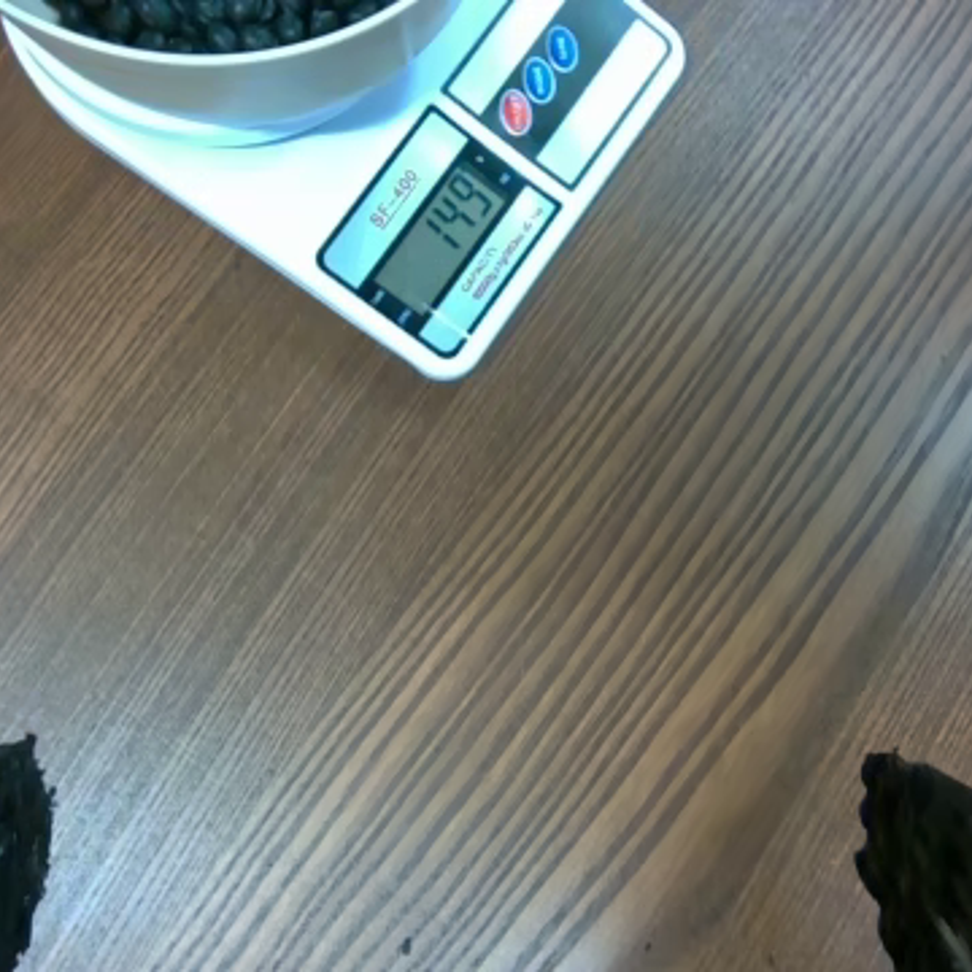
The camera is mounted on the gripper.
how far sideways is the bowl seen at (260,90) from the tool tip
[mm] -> Approximately 51 mm left.
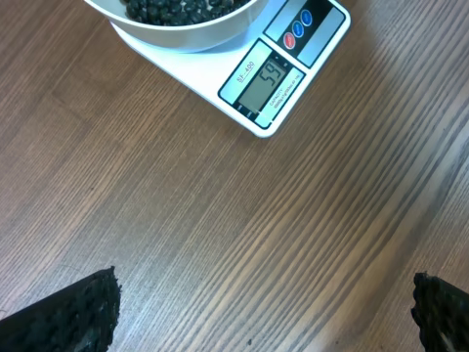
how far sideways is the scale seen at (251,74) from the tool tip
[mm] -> Approximately 20 mm left.
